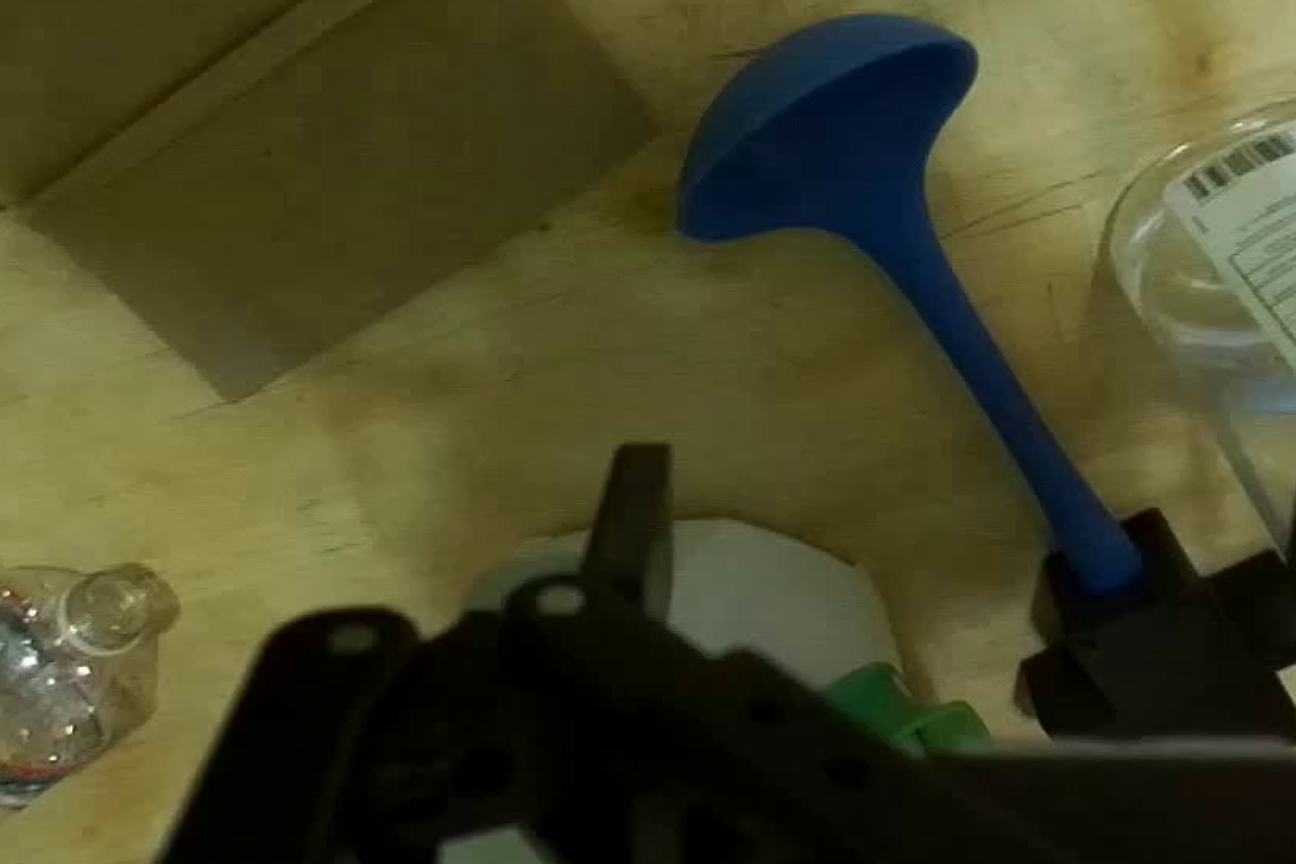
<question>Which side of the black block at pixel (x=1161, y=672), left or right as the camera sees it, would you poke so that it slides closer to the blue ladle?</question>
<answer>right</answer>
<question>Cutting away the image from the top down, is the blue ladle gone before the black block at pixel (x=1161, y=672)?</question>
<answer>yes</answer>
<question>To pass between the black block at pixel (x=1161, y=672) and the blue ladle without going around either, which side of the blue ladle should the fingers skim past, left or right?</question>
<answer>right</answer>
